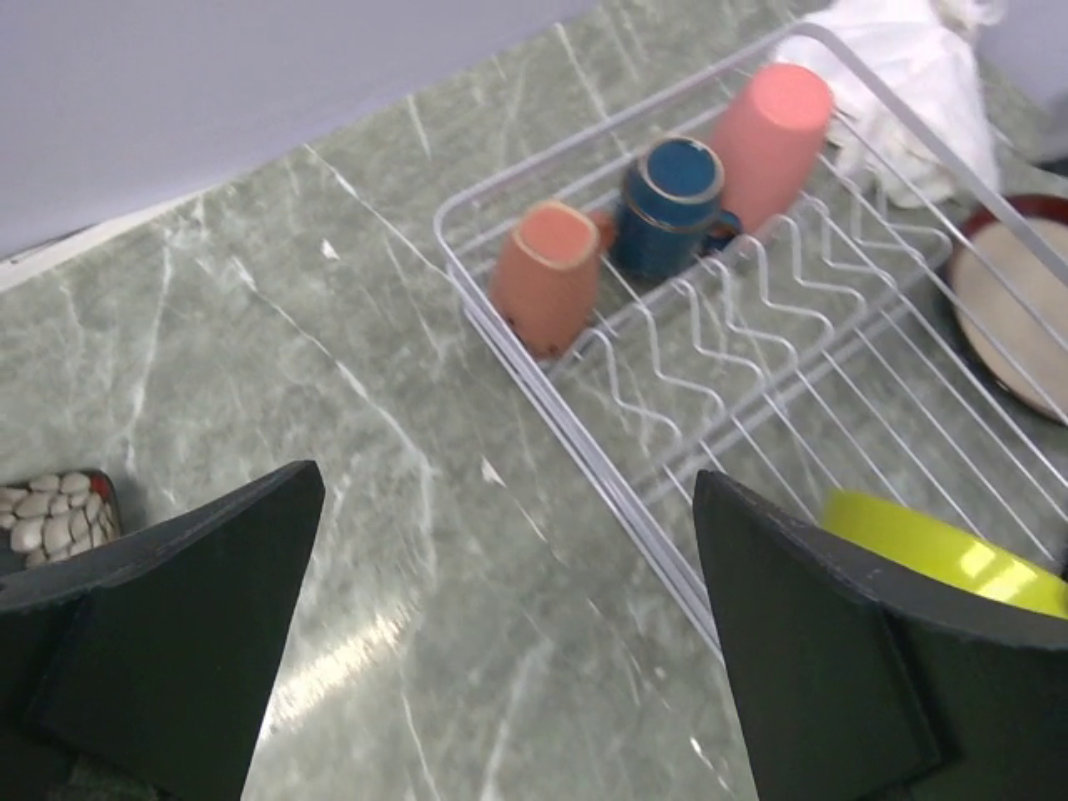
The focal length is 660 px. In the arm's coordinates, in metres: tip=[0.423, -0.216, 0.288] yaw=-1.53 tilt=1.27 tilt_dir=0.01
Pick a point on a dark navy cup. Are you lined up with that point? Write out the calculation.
Dark navy cup: pixel (670, 216)
Where the gripper would land if it went straight down: (479, 597)
Error right in the picture: about 0.101 m
Error up in the picture: about 0.212 m
Picture right, in the arm's axes = (cos(yaw), sin(yaw)) = (cos(-1.53), sin(-1.53)) = (0.041, -0.999)
Picture up, in the arm's axes = (-sin(yaw), cos(yaw)) = (0.999, 0.041)
Move = error right * picture right + error up * picture up = 0.101 * (0.041, -0.999) + 0.212 * (0.999, 0.041) = (0.216, -0.092) m
New position = tip + move = (0.423, -0.216) + (0.216, -0.092) = (0.639, -0.308) m
Distance to move = sqrt(0.216^2 + (-0.092)^2) = 0.235 m
Lined up (within 0.02 m)? 0.235 >= 0.02, so no
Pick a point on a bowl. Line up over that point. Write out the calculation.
Bowl: pixel (928, 546)
Where the gripper would land if it went straight down: (479, 597)
Error right in the picture: about 0.153 m
Error up in the picture: about 0.002 m
Picture right, in the arm's axes = (cos(yaw), sin(yaw)) = (cos(-1.53), sin(-1.53)) = (0.041, -0.999)
Picture up, in the arm's axes = (-sin(yaw), cos(yaw)) = (0.999, 0.041)
Move = error right * picture right + error up * picture up = 0.153 * (0.041, -0.999) + 0.002 * (0.999, 0.041) = (0.008, -0.153) m
New position = tip + move = (0.423, -0.216) + (0.008, -0.153) = (0.431, -0.369) m
Distance to move = sqrt(0.008^2 + (-0.153)^2) = 0.153 m
Lined up to begin with (within 0.02 m)? 0.153 >= 0.02, so no
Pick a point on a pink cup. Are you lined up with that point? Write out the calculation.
Pink cup: pixel (770, 137)
Where the gripper would land if it went straight down: (479, 597)
Error right in the picture: about 0.156 m
Error up in the picture: about 0.254 m
Picture right, in the arm's axes = (cos(yaw), sin(yaw)) = (cos(-1.53), sin(-1.53)) = (0.041, -0.999)
Picture up, in the arm's axes = (-sin(yaw), cos(yaw)) = (0.999, 0.041)
Move = error right * picture right + error up * picture up = 0.156 * (0.041, -0.999) + 0.254 * (0.999, 0.041) = (0.260, -0.145) m
New position = tip + move = (0.423, -0.216) + (0.260, -0.145) = (0.683, -0.361) m
Distance to move = sqrt(0.260^2 + (-0.145)^2) = 0.298 m
Lined up (within 0.02 m)? 0.298 >= 0.02, so no
